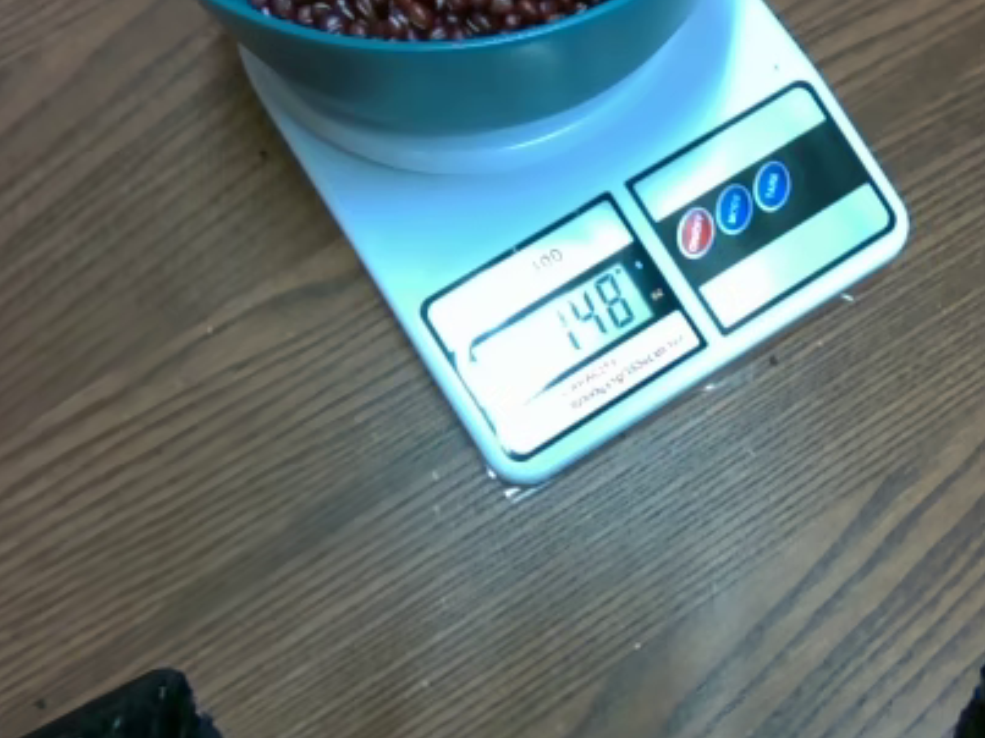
If I wanted my jaws lined up with the large round bright blue bowl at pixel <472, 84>, how far would I slide sideways, in inches? Just the number. Use signs: + is right. Answer: -1.0
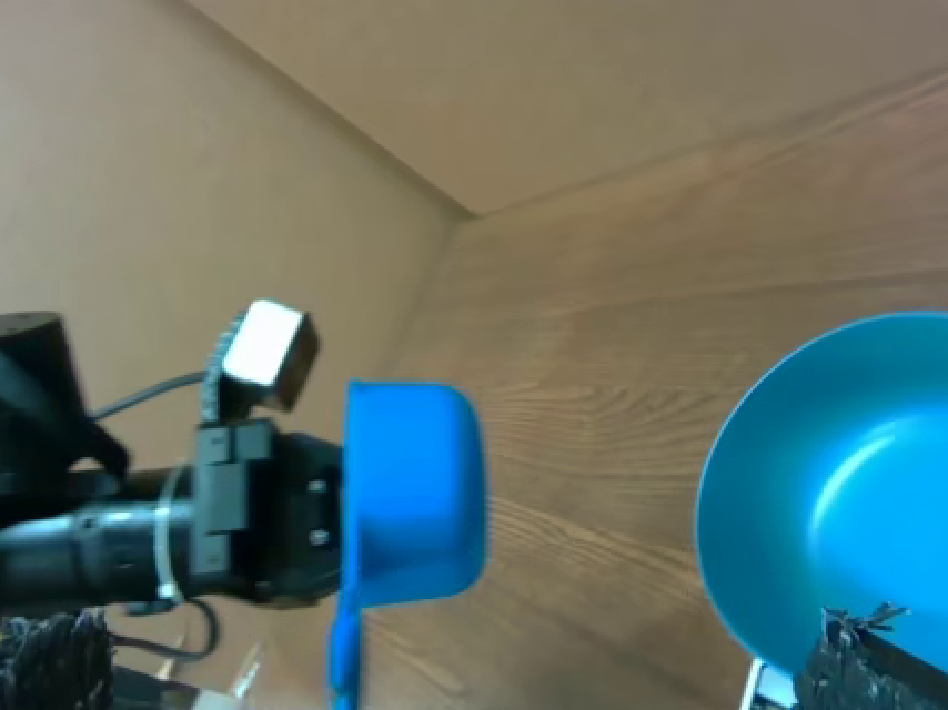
If I wanted my jaws lined up with the small blue scoop at pixel <416, 487>, how far would I slide sideways, in inches? Just the number. Use signs: + is right. Answer: -0.6
